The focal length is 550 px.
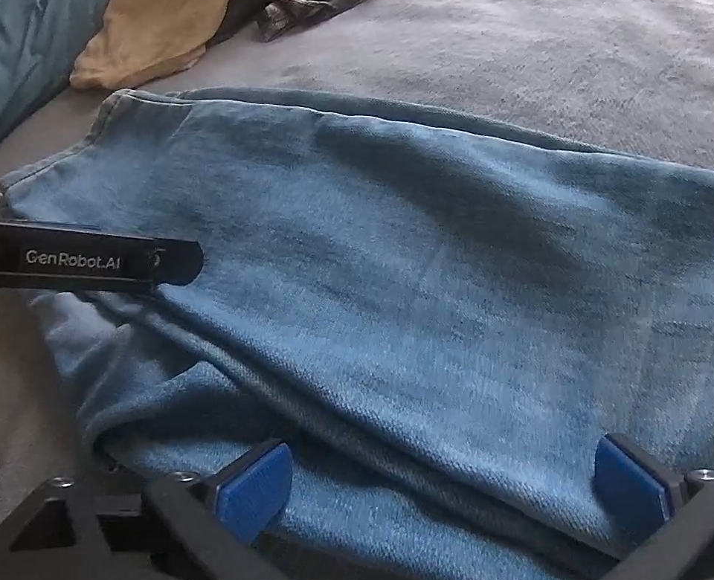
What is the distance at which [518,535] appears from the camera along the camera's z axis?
13.3 cm

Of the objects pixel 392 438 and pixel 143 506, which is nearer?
pixel 143 506

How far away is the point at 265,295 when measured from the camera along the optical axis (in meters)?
0.216

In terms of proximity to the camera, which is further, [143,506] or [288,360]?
[288,360]

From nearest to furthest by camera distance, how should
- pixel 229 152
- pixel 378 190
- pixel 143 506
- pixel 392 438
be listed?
1. pixel 143 506
2. pixel 392 438
3. pixel 378 190
4. pixel 229 152

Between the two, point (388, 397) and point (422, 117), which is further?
point (422, 117)

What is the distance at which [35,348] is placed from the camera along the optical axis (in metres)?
0.279

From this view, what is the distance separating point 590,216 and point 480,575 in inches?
5.11

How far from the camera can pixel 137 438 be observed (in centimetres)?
18.0

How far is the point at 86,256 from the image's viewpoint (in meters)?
0.170

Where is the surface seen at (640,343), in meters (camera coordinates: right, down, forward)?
(0.090, 0.017, 0.159)

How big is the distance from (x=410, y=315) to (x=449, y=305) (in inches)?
0.56

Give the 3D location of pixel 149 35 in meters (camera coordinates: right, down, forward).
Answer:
(-0.241, -0.283, 0.547)

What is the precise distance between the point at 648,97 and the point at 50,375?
348 millimetres

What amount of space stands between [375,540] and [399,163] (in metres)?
0.157

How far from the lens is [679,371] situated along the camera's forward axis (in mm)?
149

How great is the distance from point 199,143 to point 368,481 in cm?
21.6

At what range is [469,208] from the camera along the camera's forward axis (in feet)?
0.695

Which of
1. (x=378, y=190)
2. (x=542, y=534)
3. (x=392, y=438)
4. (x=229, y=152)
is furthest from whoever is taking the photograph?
(x=229, y=152)

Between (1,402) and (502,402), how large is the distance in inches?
10.43

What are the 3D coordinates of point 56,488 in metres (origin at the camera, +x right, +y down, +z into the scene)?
(-0.056, 0.035, 0.086)

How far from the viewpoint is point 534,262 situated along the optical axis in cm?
19.0

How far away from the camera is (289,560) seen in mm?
158
